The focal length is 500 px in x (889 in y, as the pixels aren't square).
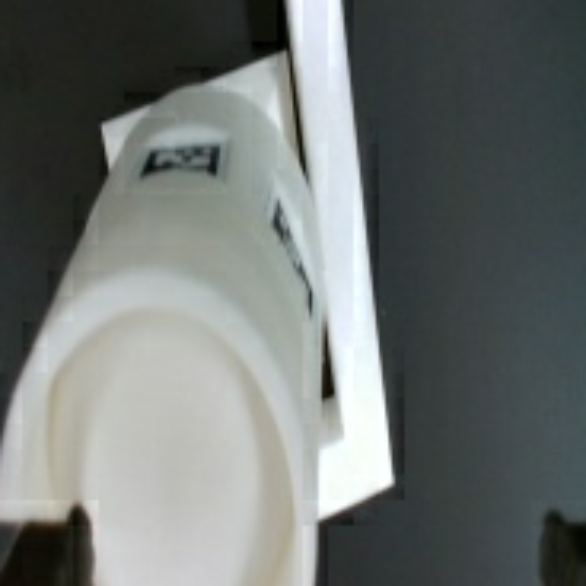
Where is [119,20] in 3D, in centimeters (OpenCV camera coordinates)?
(-7.9, -7.0, 22.8)

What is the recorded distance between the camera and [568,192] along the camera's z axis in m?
0.257

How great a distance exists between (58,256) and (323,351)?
0.131m

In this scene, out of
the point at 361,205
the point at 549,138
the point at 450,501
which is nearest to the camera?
the point at 361,205

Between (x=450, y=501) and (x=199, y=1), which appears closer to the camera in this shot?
(x=199, y=1)

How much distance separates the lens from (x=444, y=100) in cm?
24.5

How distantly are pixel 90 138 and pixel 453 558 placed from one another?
0.227 m

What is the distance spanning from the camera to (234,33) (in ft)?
0.765

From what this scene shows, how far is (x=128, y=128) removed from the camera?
0.753 feet

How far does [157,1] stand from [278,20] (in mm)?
55

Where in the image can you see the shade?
(176, 386)

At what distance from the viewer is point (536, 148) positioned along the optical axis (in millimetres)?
252

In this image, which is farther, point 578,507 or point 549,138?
point 578,507

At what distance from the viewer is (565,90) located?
24.9cm

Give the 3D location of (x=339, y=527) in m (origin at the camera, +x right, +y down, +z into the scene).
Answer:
(0.025, 0.072, 0.275)

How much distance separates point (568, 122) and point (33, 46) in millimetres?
255

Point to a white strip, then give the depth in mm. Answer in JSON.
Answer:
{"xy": [326, 132], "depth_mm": 213}

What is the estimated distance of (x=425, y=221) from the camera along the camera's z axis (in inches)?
9.98

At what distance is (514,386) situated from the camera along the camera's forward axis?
0.887 ft
